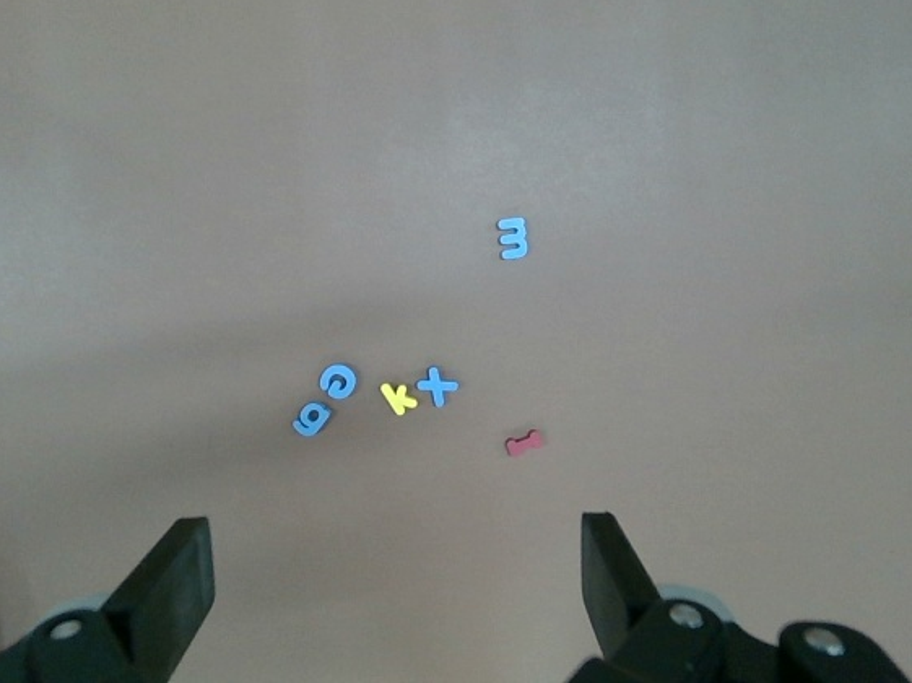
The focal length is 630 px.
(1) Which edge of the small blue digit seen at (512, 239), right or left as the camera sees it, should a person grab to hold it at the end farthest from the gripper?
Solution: Right
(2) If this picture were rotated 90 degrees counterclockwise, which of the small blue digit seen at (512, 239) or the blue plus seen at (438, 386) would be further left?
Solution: The small blue digit
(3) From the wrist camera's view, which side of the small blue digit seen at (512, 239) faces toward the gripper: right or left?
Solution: Left
